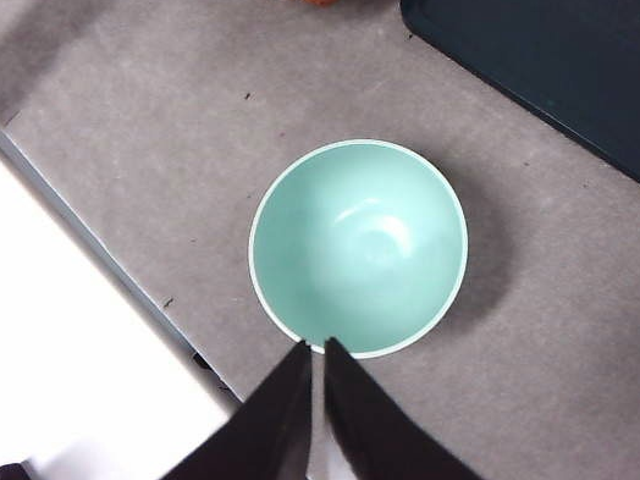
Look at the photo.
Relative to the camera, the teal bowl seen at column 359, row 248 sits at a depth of 34.6 cm.
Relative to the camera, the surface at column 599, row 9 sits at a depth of 34.0 cm.
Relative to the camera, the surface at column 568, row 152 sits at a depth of 32.9 cm.
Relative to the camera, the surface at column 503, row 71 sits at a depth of 34.7 cm.
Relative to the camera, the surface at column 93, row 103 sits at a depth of 43.5 cm.
